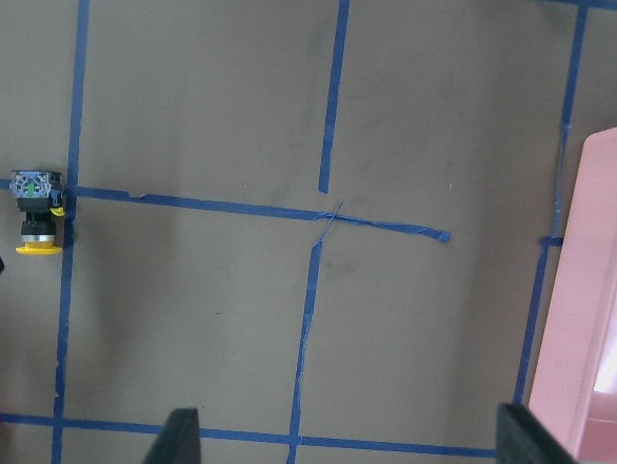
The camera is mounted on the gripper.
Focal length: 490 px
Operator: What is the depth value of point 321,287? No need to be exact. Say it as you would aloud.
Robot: Fifty centimetres
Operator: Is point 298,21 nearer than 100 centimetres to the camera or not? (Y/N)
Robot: Y
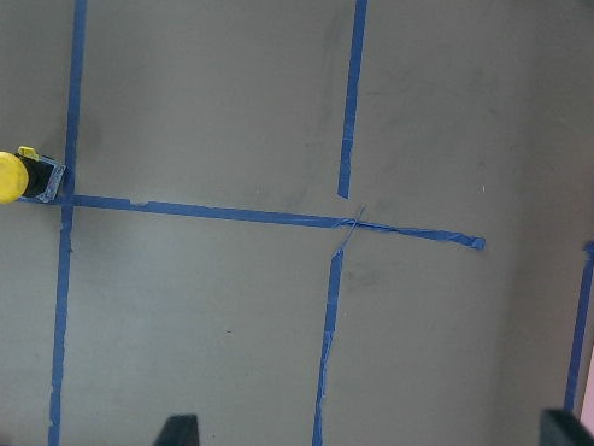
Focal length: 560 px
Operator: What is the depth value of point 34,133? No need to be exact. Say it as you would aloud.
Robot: Fifty centimetres
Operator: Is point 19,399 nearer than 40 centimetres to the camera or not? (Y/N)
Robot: N
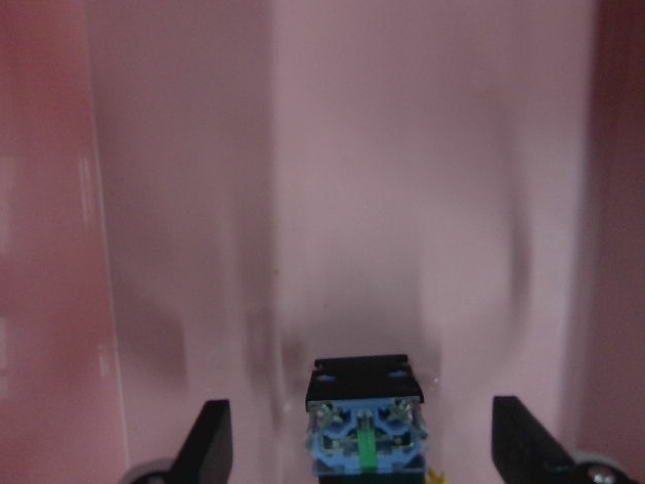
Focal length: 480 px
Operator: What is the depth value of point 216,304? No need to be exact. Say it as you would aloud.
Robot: Sixteen centimetres
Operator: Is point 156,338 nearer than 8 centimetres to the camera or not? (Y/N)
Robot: N
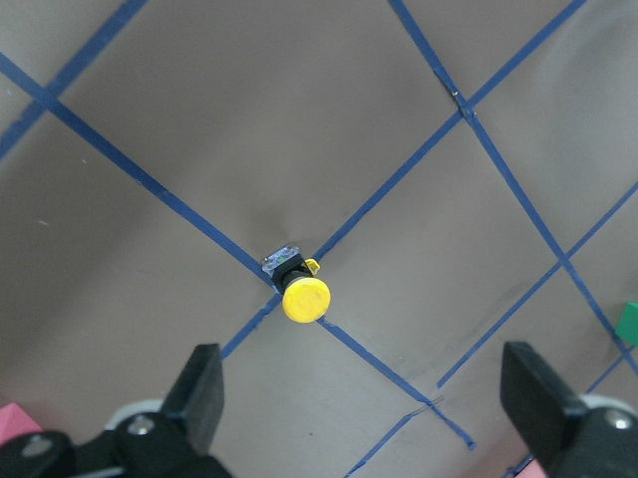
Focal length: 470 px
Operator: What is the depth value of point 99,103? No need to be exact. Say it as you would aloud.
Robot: Thirty-three centimetres
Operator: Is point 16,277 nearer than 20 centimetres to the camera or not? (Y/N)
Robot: N
